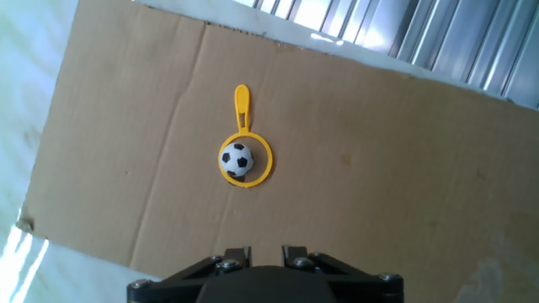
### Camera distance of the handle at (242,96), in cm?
The handle at (242,96) sits about 41.7 centimeters away.

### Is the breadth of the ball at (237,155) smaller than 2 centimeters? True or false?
False.

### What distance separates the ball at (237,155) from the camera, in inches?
It's 15.2 inches away.

